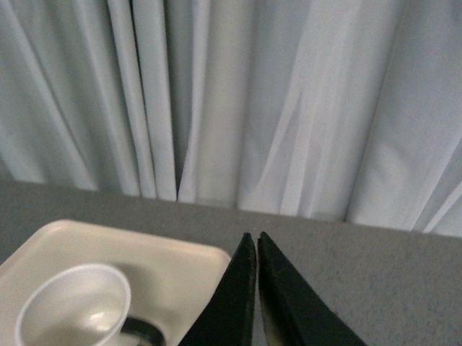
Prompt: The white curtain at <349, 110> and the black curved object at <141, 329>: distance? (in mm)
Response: Approximately 362 millimeters.

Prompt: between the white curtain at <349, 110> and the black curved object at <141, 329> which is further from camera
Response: The white curtain.

